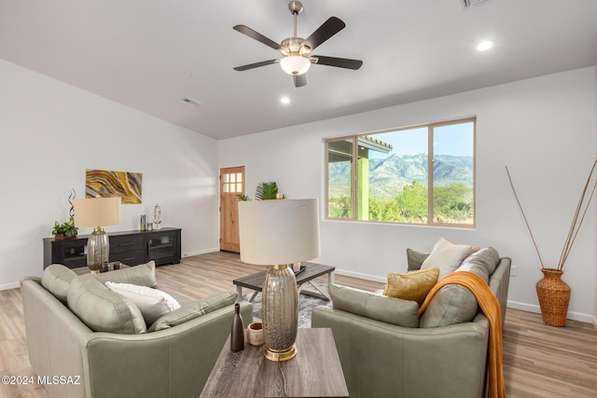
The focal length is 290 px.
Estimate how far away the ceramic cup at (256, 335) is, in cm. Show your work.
Edges: (255, 322), (255, 346)
Real size ~ 11.5 cm
Size in the image = 346 - 322 = 24 px
Distance = focal length * real size / size in the image = 290 * 11.5 / 24 = 139.0 cm
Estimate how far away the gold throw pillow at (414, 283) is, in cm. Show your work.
Edges: (386, 283), (436, 283)
Real size ~ 31.1 cm
Size in the image = 436 - 386 = 50 px
Distance = focal length * real size / size in the image = 290 * 31.1 / 50 = 180.4 cm
